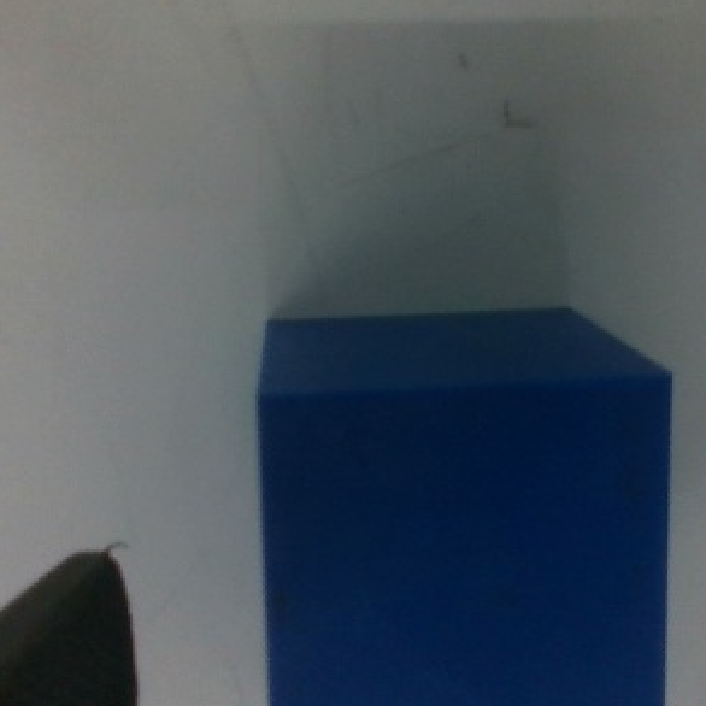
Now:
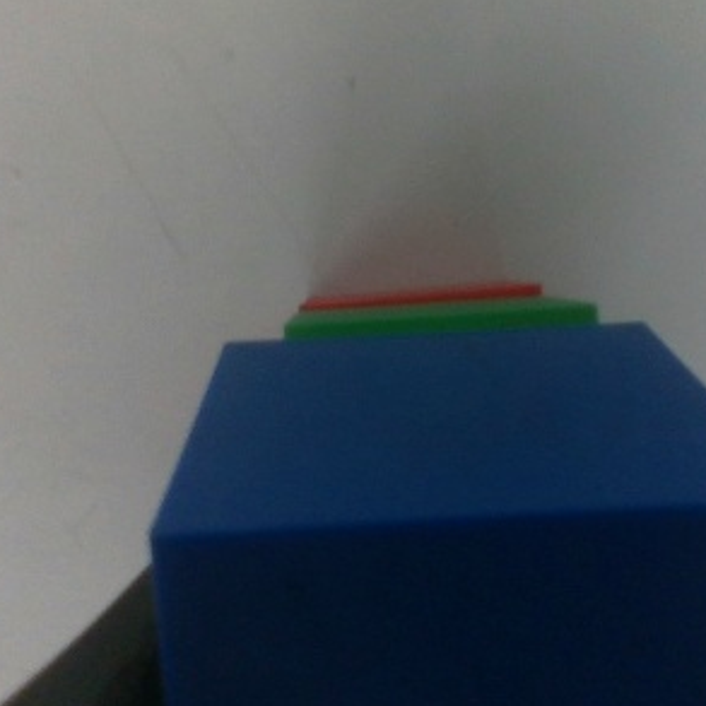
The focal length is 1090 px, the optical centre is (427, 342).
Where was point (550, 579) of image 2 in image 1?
moved
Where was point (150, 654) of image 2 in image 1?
on the gripper
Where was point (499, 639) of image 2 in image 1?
moved
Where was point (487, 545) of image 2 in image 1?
moved
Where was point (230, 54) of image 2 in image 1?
out of view
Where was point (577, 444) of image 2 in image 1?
on the gripper
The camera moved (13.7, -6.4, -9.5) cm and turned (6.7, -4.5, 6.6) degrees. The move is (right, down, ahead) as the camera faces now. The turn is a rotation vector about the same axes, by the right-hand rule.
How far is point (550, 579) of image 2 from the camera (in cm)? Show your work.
Same point in image 1: it moved, so can't triangulate
Depth: about 9.4 cm
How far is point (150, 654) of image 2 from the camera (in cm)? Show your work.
Same point in image 1: it moves with the camera, so can't triangulate
Depth: about 9.7 cm
